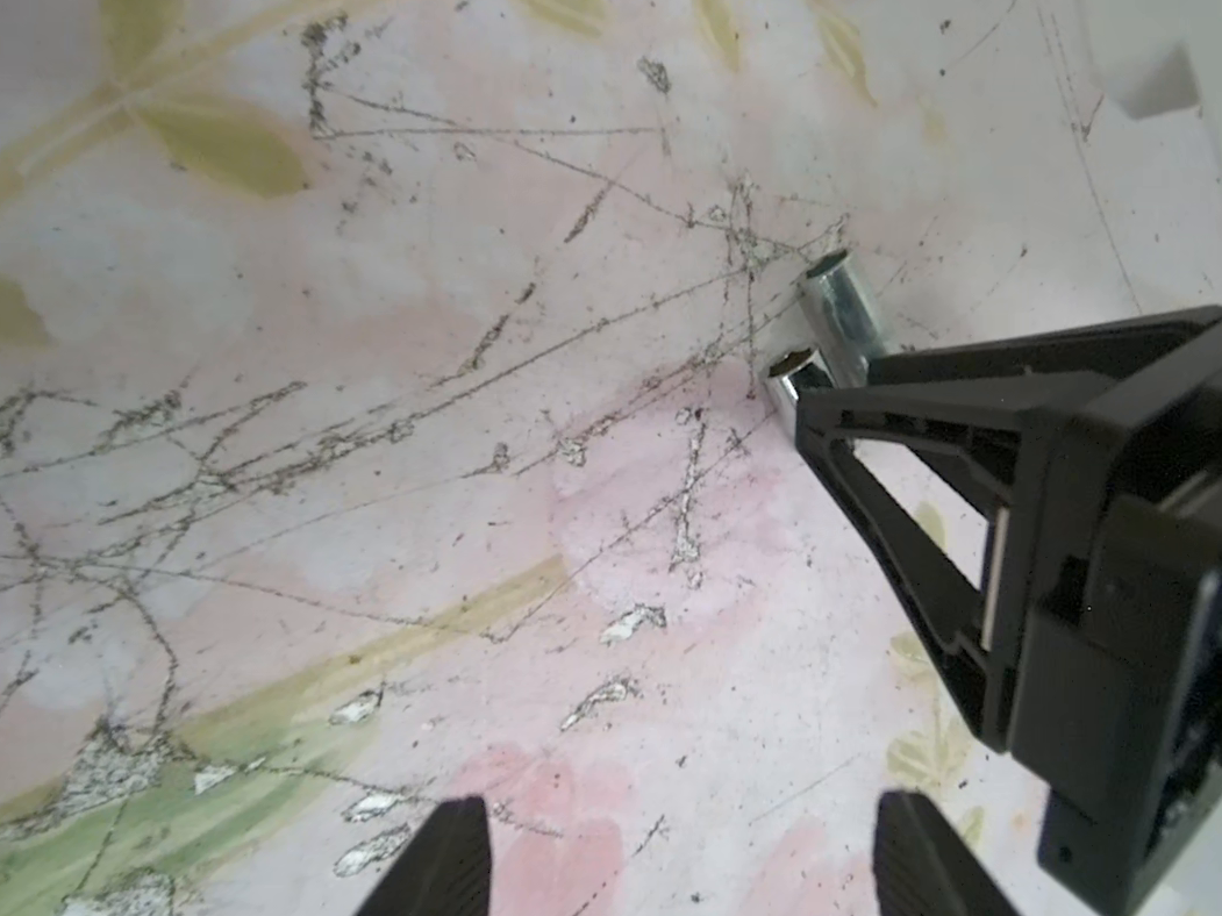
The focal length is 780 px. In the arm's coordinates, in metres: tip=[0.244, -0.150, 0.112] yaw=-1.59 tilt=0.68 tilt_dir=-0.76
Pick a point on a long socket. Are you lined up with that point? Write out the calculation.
Long socket: at (837, 305)
Going straight down, the gripper lands at: (480, 643)
Offset right in the picture ~ 0.093 m
Offset up in the picture ~ 0.076 m
Picture right, in the arm's axes = (cos(yaw), sin(yaw)) = (cos(-1.59), sin(-1.59)) = (-0.019, -1.000)
Picture up, in the arm's axes = (-sin(yaw), cos(yaw)) = (1.000, -0.019)
Move = offset right * picture right + offset up * picture up = 0.093 * (-0.019, -1.000) + 0.076 * (1.000, -0.019) = (0.074, -0.094) m
Target = tip + move = (0.244, -0.150) + (0.074, -0.094) = (0.318, -0.244) m
Distance to move = sqrt(0.074**2 + (-0.094)**2) = 0.120 m
Lined up (within 0.02 m)? 0.120 >= 0.02, so no
